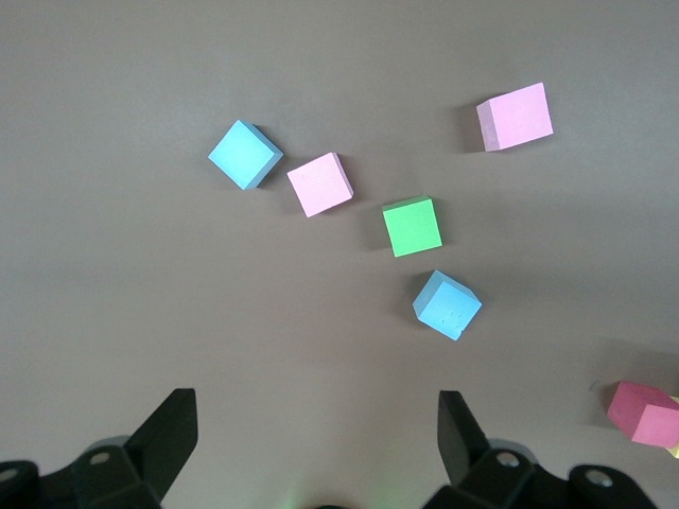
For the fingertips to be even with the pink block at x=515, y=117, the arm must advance 12.9 inches.
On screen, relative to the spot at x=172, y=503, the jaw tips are higher.
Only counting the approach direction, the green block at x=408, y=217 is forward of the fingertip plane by 13.8 inches.
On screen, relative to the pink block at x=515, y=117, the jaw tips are lower.
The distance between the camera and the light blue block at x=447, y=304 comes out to 20.8 inches.
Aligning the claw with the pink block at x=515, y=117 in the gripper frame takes 8.2 inches right and 7.8 inches up.
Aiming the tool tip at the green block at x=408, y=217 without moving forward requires 3.6 inches right and 3.2 inches up.
